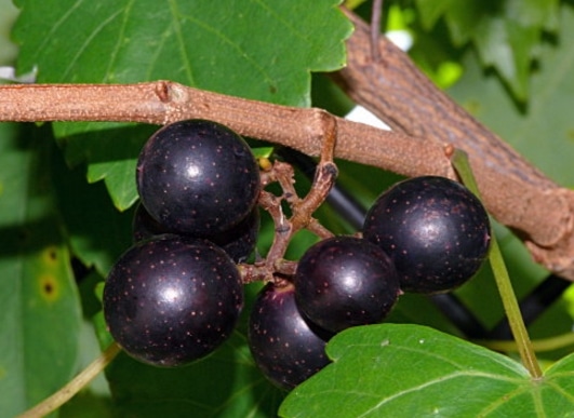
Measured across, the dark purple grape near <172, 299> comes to 2.1 centimeters.
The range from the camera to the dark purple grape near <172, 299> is 27.3 centimeters.
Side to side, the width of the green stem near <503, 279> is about 0.2 centimeters.
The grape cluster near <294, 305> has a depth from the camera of 28.5 centimeters.
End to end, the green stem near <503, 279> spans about 3.8 centimeters.
